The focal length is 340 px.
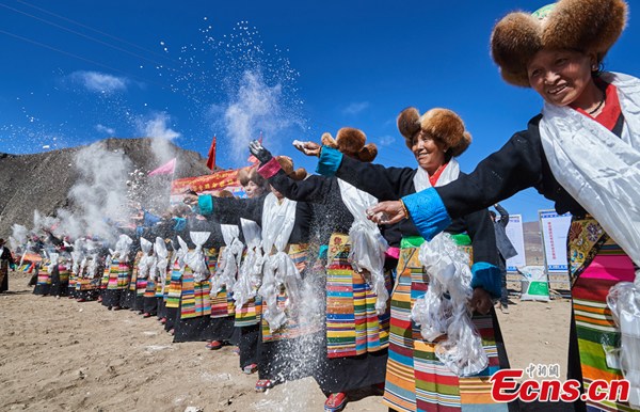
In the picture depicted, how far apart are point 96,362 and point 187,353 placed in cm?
125

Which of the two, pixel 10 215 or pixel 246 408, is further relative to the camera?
pixel 10 215

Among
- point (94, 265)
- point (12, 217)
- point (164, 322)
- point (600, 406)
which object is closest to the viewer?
point (600, 406)

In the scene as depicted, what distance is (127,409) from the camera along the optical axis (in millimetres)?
3352

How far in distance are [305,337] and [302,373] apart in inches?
19.8

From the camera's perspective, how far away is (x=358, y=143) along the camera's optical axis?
3389 mm

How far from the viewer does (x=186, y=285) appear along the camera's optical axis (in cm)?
585

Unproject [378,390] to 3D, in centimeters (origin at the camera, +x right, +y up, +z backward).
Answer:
(64, -203, -372)

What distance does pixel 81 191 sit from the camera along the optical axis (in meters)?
48.1

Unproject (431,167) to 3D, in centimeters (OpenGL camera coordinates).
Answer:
(79, 27, -237)

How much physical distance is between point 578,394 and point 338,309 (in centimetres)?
202

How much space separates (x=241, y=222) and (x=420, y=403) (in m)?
3.29

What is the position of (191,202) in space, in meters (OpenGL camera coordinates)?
(-1.63, 0.05, -4.26)

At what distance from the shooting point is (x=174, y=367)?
454cm

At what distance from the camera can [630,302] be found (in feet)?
3.64

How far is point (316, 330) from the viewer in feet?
12.4

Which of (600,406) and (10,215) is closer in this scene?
(600,406)

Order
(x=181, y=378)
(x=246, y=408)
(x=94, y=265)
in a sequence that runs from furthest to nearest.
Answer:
(x=94, y=265) → (x=181, y=378) → (x=246, y=408)

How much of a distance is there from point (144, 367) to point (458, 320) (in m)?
4.49

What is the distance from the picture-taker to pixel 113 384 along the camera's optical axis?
402 cm

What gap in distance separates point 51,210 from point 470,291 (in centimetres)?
5380

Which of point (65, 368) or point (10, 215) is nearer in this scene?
point (65, 368)

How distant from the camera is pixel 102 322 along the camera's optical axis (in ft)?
27.0
